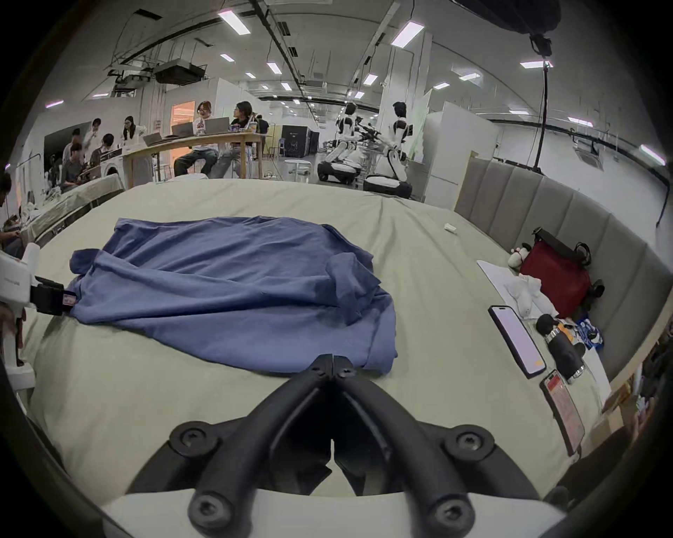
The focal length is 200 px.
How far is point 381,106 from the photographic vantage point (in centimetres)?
424.9

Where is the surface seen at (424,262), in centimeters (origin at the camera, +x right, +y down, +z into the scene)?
(19.0, -1.5, 40.8)

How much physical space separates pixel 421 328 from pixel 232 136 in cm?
185.9

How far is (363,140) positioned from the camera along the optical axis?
291.3 cm

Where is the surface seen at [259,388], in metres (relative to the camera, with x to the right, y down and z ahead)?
(-0.073, 0.113, 0.159)

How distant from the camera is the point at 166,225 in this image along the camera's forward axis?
0.371 m

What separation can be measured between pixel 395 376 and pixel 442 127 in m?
3.201

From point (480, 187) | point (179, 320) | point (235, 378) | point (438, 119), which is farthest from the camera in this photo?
point (438, 119)

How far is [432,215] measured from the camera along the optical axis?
76.6cm

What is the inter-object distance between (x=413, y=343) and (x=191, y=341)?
0.264 m

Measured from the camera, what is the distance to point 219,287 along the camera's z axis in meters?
0.239

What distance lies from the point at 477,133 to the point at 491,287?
10.288ft

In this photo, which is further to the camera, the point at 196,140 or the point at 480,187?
the point at 196,140

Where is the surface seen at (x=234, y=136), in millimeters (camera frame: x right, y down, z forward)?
(-851, -1112, 1280)

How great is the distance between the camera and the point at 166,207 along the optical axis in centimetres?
48.1

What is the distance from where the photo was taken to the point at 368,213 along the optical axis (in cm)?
62.4

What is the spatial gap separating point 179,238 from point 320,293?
31.8 cm

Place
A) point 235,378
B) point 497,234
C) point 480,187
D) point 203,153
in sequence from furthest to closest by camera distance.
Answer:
point 203,153 → point 480,187 → point 497,234 → point 235,378

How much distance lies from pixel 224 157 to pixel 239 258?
2535mm

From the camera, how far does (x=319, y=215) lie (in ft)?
1.773

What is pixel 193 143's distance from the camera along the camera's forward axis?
1244 mm

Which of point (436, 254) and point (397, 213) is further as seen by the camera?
point (397, 213)

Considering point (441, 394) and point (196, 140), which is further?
point (196, 140)
